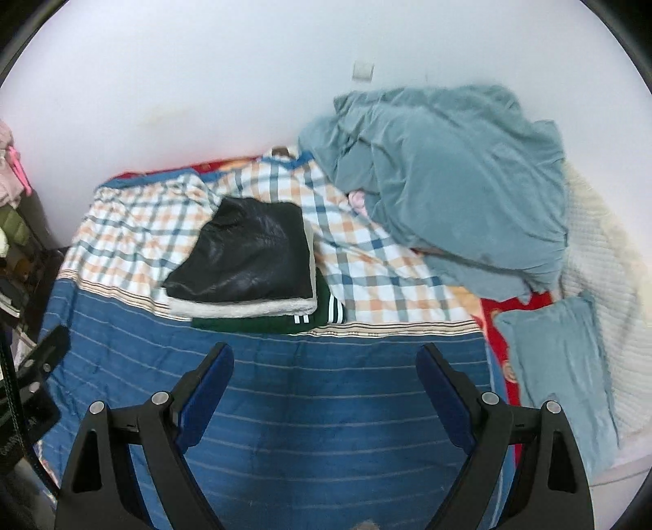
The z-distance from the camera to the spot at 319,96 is 90.9 centimeters.
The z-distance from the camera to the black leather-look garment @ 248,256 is 64.5 centimeters.
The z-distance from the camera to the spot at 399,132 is 68.0 centimeters.
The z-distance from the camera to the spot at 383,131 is 68.4 centimeters.
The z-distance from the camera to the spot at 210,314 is 61.7 centimeters.
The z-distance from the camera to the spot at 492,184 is 63.5 centimeters.
